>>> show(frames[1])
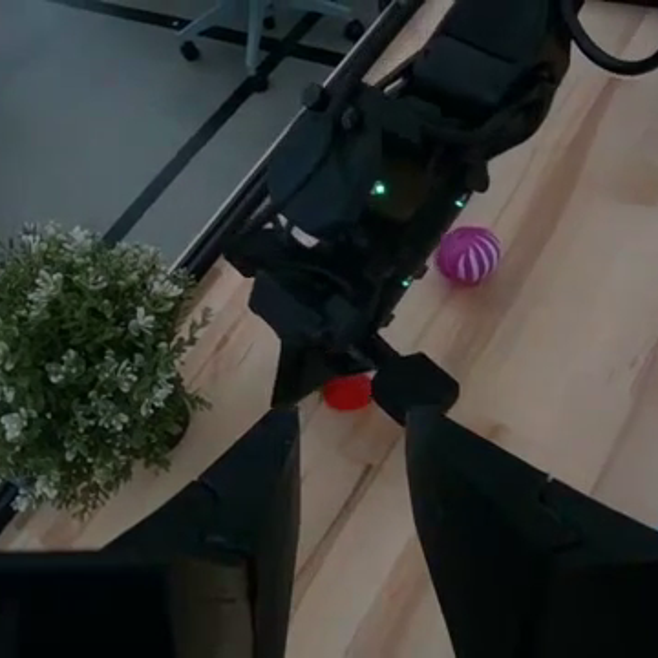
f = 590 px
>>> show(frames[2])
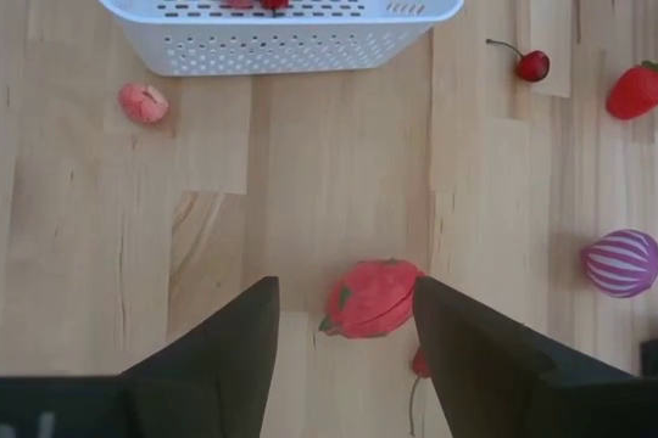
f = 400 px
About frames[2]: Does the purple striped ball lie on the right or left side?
right
